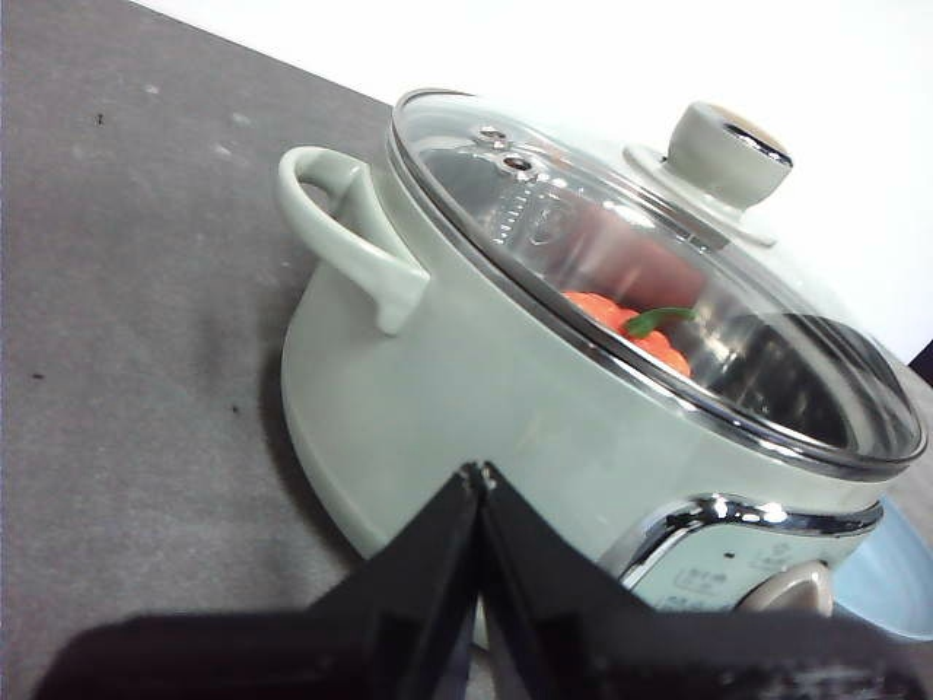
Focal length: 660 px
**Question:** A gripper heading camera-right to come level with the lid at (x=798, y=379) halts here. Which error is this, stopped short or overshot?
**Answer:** stopped short

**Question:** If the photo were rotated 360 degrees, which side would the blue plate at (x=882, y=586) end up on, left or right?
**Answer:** right

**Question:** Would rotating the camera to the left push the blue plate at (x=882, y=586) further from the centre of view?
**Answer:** yes

